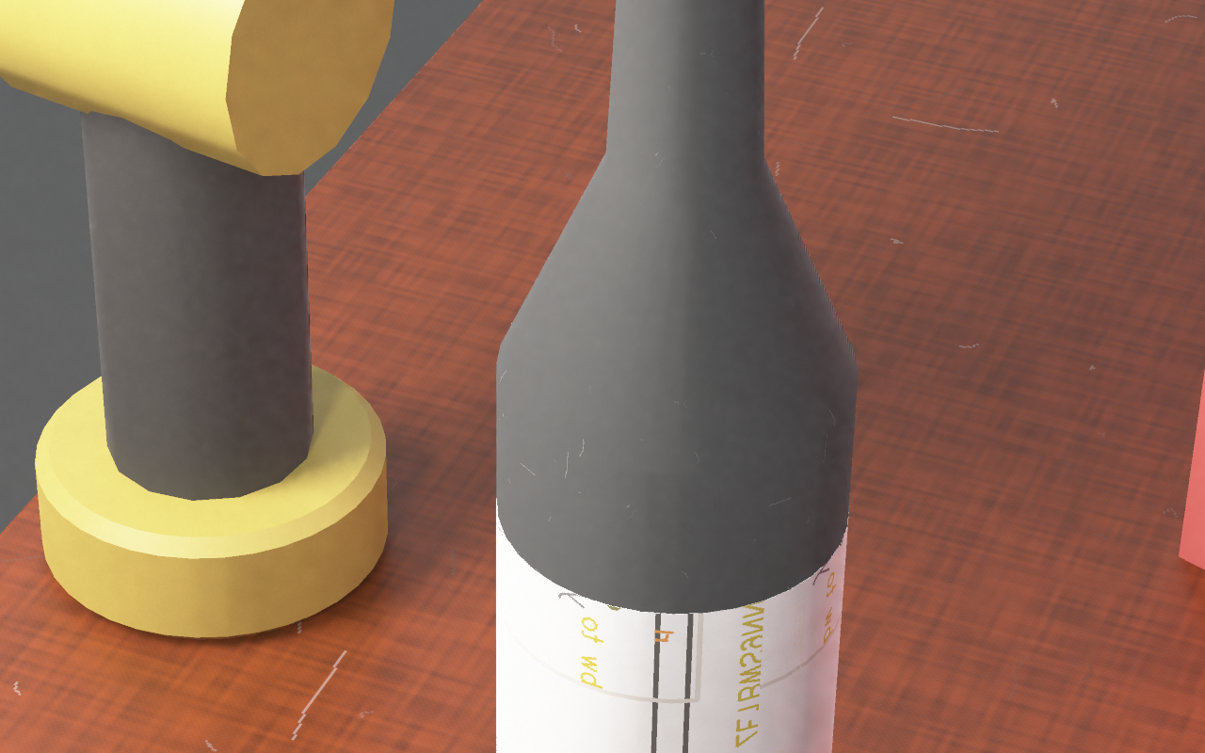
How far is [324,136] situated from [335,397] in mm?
115

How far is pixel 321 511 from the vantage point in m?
0.95

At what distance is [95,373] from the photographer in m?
2.49

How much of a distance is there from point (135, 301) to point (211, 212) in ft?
0.12

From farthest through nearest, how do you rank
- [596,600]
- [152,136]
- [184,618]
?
[184,618]
[152,136]
[596,600]

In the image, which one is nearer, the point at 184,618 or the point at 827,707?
the point at 827,707

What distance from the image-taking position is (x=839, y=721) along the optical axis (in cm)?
94.0

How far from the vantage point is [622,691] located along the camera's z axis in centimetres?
75.2

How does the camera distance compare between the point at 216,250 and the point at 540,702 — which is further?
the point at 216,250

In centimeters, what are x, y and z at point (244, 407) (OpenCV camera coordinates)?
(-9.5, 0.8, 94.2)

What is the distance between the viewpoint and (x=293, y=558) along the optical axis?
37.43 inches

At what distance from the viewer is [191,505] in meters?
0.95

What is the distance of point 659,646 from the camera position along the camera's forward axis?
743mm

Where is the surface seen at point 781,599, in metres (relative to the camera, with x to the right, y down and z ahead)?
(0.037, 0.047, 0.745)

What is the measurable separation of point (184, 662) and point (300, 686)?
3.3 cm

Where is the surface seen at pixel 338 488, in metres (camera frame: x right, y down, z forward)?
(-0.071, 0.030, 0.961)

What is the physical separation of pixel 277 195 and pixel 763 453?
0.768 ft

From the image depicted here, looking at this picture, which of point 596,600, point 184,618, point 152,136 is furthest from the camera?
point 184,618

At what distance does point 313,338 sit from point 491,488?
93 millimetres

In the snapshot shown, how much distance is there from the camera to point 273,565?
3.113 feet

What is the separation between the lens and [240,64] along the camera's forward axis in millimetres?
856

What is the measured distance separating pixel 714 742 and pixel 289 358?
230 millimetres
